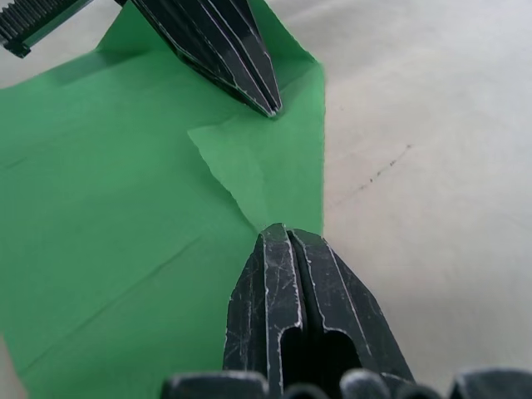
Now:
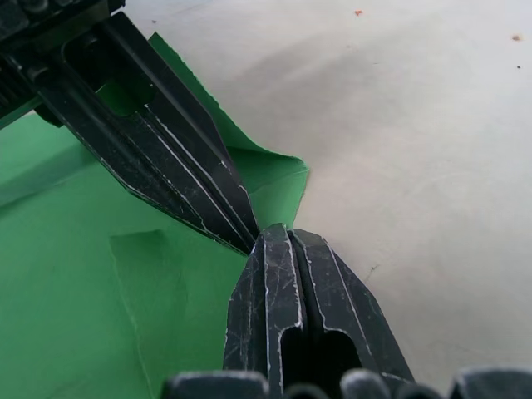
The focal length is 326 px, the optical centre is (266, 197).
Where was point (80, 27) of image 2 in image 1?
out of view
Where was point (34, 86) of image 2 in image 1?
out of view
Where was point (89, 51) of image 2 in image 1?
out of view
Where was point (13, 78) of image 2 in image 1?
out of view
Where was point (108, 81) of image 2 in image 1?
out of view
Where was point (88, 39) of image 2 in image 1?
out of view
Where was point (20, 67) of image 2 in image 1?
out of view
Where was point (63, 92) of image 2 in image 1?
out of view
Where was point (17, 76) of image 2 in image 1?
out of view
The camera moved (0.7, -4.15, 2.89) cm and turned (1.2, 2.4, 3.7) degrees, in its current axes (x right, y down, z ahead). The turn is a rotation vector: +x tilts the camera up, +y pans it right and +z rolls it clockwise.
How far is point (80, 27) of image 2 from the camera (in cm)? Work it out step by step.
In image 1: out of view, so can't triangulate
Estimated depth ≈ 8.7 cm
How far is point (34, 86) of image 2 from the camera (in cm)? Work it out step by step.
In image 1: out of view, so can't triangulate
Estimated depth ≈ 8.5 cm
